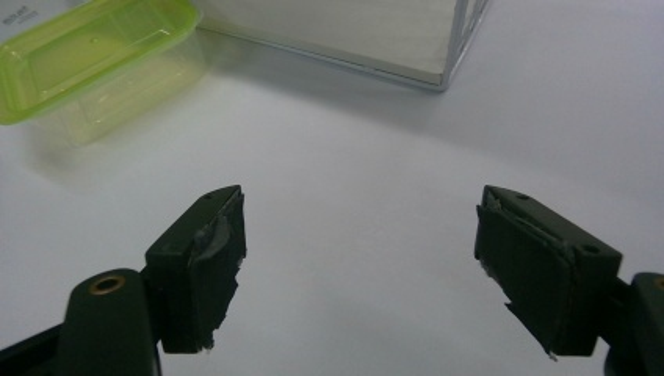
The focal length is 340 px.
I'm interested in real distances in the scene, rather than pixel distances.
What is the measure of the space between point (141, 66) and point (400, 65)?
0.197 m

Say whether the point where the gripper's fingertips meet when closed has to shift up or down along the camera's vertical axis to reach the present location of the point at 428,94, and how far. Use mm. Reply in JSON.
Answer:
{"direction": "up", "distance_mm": 74}

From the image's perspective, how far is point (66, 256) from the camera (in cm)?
21.9

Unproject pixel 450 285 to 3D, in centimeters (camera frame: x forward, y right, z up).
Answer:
(17.9, 6.2, -5.2)

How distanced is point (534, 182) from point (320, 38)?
0.631 feet

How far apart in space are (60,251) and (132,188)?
0.191ft

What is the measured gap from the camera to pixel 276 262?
198 millimetres

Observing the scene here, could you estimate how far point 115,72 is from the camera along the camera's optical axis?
0.231 meters

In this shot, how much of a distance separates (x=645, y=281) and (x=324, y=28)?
27.7 cm

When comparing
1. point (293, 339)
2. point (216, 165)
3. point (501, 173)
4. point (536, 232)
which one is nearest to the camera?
point (536, 232)

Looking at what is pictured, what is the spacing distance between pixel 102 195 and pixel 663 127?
37.1 cm

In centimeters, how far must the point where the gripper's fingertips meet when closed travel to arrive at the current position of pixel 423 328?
9.4

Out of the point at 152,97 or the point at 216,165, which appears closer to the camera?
the point at 216,165

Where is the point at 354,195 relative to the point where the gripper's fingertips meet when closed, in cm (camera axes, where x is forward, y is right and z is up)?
(10.1, 0.6, 0.2)

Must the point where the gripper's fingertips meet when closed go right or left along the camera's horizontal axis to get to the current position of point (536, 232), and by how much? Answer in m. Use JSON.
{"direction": "right", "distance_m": 0.036}

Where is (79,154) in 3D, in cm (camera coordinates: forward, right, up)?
(26.5, -19.8, 2.6)

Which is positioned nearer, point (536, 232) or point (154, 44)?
point (536, 232)

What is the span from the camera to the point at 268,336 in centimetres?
17.8

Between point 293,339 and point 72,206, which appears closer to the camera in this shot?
point 293,339

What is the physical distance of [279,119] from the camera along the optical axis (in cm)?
25.5

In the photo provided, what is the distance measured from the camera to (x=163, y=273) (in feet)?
0.218

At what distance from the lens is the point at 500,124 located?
0.741 ft

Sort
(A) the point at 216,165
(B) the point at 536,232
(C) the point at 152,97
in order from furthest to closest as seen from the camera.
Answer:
(C) the point at 152,97, (A) the point at 216,165, (B) the point at 536,232

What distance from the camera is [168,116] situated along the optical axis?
273 millimetres

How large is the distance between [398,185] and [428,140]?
1.59 inches

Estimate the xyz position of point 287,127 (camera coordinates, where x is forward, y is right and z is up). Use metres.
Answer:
(0.250, -0.032, 0.044)

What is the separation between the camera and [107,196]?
24.0 centimetres
